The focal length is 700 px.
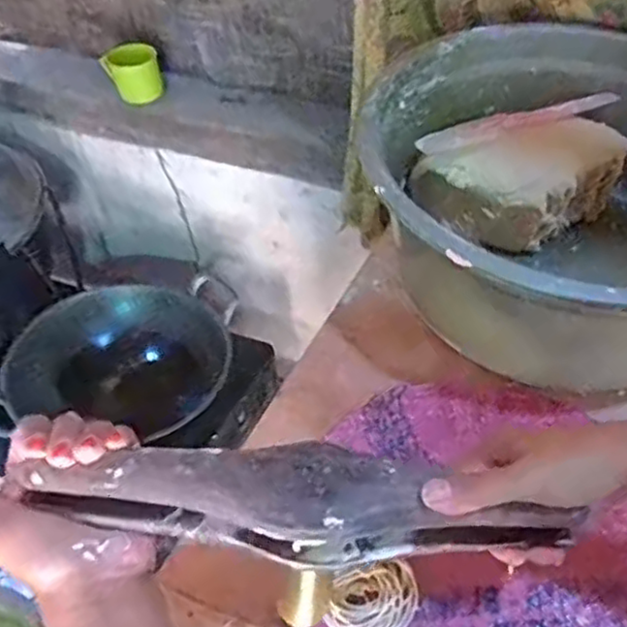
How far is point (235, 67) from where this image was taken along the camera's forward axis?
1.218 meters

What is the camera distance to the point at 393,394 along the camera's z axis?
0.628m

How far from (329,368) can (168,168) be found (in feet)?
2.330

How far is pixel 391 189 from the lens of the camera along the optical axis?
0.548 metres

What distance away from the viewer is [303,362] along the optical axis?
26.13 inches

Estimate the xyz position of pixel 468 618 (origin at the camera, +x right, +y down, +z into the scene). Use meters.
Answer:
(0.115, 0.223, 0.493)

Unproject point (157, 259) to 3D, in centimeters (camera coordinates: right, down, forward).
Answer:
(-29.8, -10.7, 146.6)

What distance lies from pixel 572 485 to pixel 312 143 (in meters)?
0.859

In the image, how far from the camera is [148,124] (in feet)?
4.078

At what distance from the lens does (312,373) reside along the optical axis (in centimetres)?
65.3

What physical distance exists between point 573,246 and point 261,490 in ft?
1.720

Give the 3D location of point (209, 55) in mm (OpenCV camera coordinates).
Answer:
(-163, -432, 1223)

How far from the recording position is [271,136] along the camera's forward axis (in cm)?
114.8

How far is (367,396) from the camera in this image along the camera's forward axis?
2.080 ft

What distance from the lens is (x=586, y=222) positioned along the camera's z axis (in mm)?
779
